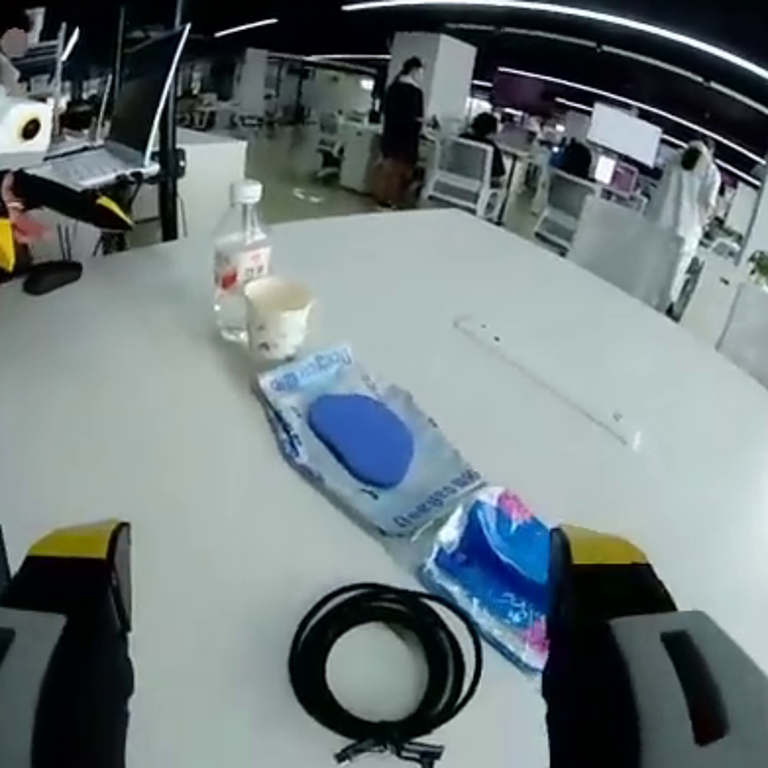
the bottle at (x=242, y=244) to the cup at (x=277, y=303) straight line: 0.07 meters
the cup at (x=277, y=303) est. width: 0.06 meters
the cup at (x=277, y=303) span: 0.09 meters
